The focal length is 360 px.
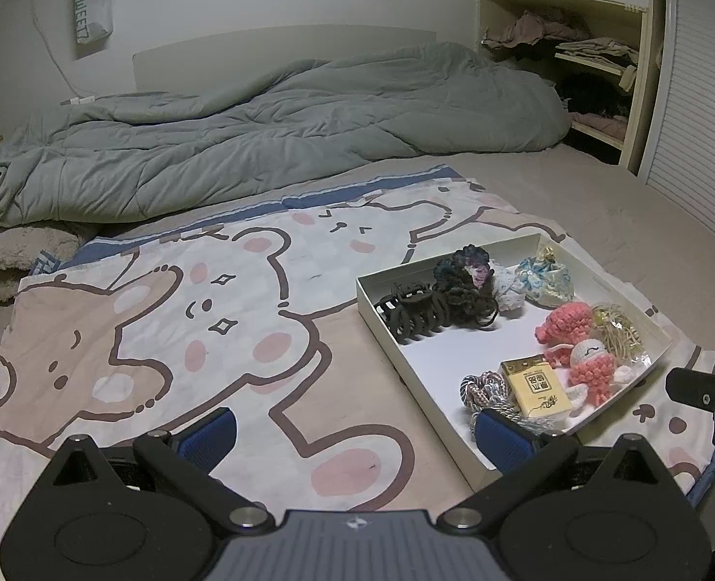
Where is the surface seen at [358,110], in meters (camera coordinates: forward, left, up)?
(0.871, -0.004, 0.476)

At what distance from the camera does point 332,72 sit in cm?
101.8

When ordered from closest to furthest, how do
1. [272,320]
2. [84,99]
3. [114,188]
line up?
1. [272,320]
2. [114,188]
3. [84,99]

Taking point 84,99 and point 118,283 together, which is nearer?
point 118,283

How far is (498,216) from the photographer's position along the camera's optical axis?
2.049 ft

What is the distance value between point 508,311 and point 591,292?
141mm

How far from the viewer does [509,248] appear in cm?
50.2

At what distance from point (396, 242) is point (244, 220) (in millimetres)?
268

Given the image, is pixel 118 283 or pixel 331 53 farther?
pixel 331 53

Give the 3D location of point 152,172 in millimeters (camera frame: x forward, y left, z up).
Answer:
(677, 446, 270)

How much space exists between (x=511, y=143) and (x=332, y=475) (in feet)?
3.506

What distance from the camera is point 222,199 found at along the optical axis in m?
0.750

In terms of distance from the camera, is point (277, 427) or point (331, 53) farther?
point (331, 53)

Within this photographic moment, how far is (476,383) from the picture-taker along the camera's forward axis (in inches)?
12.18

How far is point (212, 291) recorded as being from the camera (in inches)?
18.82

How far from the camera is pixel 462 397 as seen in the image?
307mm

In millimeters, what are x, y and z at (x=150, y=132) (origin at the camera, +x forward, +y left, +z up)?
(769, 532, 424)

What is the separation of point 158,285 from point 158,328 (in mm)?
95

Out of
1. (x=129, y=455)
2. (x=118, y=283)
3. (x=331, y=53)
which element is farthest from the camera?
(x=331, y=53)

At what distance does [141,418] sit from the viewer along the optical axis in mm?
320

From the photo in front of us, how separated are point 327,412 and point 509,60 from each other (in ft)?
5.411

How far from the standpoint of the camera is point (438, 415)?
0.290 m

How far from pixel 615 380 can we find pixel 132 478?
41.2 cm
